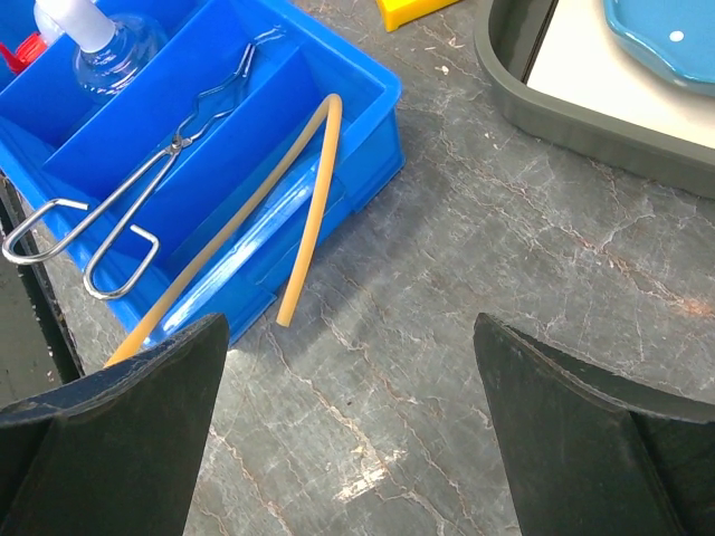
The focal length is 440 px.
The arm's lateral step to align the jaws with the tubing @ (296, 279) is 1.1 inches left.
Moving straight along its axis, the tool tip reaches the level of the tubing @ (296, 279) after 2.6 inches.
